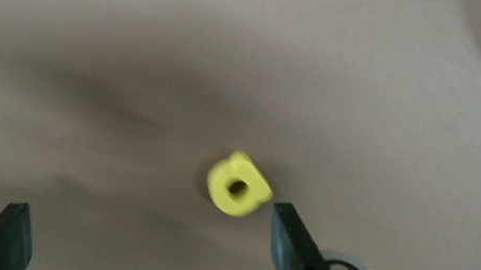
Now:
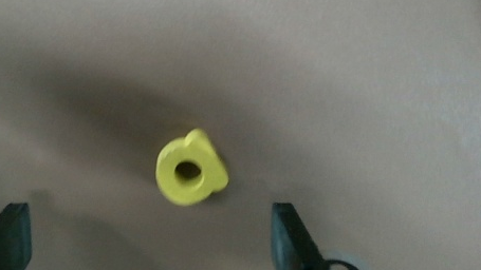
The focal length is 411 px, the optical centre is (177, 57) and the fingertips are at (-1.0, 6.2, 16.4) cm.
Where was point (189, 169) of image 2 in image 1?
[238, 185]
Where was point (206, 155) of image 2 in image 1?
[251, 172]
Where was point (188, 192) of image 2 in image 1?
[238, 204]
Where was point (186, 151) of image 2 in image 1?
[234, 171]
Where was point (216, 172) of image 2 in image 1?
[259, 186]
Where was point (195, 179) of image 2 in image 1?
[242, 193]
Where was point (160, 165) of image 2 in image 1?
[213, 184]
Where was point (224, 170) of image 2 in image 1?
[267, 181]
